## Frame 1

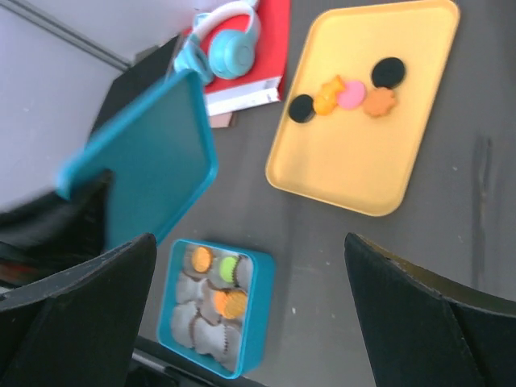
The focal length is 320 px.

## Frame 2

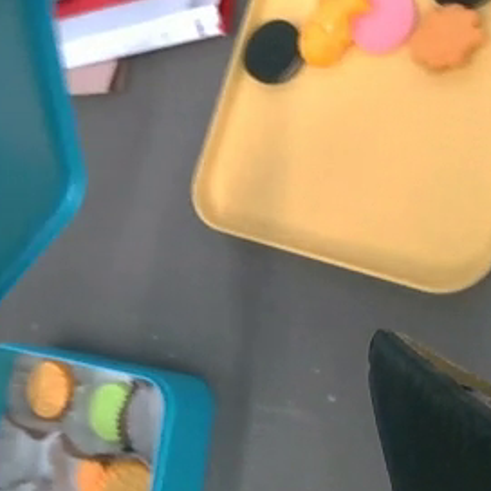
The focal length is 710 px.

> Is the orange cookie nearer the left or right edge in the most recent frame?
right
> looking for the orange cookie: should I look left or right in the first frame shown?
right
